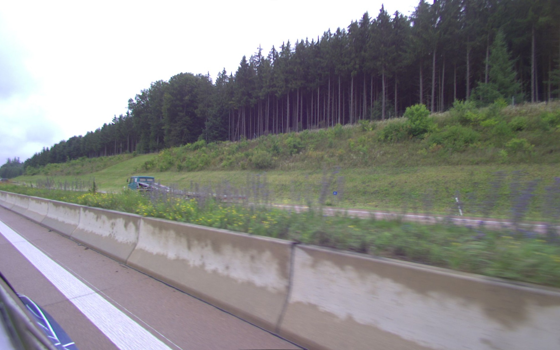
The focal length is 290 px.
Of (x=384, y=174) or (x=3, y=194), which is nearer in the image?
(x=3, y=194)

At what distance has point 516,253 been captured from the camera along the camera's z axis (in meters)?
2.10

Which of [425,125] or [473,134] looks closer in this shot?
[473,134]

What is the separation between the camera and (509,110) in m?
33.5

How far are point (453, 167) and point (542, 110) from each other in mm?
13737

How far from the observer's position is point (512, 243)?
2.66 meters

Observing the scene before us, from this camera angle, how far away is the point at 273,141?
48.9m

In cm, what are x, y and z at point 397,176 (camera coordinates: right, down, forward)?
(1183, 26, 2830)

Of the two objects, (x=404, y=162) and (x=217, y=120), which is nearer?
(x=404, y=162)

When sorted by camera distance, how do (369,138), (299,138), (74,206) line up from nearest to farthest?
1. (74,206)
2. (369,138)
3. (299,138)

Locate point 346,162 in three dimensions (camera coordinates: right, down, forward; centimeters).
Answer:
(850, -134, 3519)

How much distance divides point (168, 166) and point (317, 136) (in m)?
37.2

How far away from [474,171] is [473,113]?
12309 mm

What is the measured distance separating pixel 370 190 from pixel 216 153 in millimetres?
41025

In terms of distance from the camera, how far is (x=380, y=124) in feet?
148

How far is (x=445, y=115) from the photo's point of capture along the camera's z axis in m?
37.5

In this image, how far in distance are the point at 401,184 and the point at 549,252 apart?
26.2 meters

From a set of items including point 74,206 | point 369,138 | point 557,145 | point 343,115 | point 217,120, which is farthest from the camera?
point 217,120

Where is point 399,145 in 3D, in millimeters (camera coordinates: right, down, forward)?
(14899, -3380, 35137)

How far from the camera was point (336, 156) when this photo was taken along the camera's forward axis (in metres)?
39.4

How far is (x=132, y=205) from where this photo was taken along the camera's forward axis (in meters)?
7.45

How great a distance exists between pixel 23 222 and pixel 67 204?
354 centimetres

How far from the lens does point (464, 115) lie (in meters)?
32.7
